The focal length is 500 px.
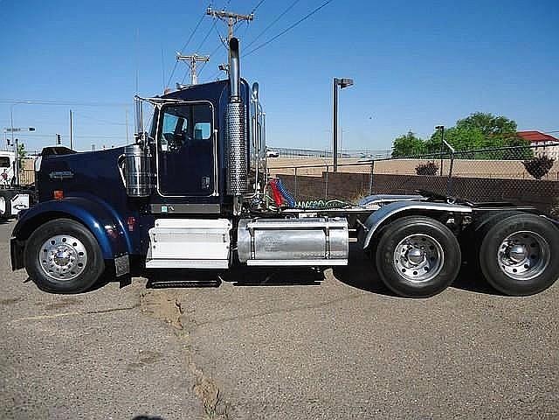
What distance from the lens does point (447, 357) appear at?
4.47m

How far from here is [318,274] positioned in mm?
7578

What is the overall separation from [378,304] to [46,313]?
3928mm

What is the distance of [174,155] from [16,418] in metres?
3.95

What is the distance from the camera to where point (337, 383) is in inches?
156

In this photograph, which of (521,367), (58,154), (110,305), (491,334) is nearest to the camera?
(521,367)

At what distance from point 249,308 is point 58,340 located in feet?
6.83

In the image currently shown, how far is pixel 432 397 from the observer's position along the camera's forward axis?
3.73m

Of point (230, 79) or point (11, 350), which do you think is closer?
point (11, 350)

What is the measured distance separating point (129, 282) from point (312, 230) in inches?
112

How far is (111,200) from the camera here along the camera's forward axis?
270 inches

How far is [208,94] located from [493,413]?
499 centimetres

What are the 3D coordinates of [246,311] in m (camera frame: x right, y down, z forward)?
(-0.38, 1.18, 5.80)

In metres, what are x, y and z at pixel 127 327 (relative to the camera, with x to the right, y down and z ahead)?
(-1.62, 1.25, 5.32)

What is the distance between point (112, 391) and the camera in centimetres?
384

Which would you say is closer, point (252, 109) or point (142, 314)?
point (142, 314)

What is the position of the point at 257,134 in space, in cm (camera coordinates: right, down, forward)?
(-33, -113, 746)

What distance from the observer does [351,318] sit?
18.2 ft

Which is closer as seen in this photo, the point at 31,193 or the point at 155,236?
the point at 155,236

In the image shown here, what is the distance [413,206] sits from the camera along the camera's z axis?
6.43 m

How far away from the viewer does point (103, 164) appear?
6.89 m

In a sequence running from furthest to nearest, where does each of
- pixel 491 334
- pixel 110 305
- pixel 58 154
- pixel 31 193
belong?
pixel 31 193, pixel 58 154, pixel 110 305, pixel 491 334

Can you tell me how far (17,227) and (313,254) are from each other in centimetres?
392
